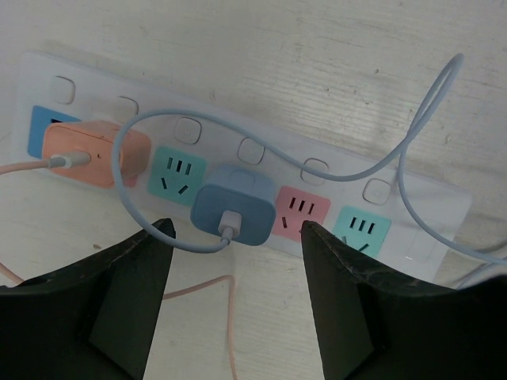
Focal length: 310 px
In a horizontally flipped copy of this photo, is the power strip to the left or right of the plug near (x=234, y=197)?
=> left
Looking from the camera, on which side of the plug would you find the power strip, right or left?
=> right
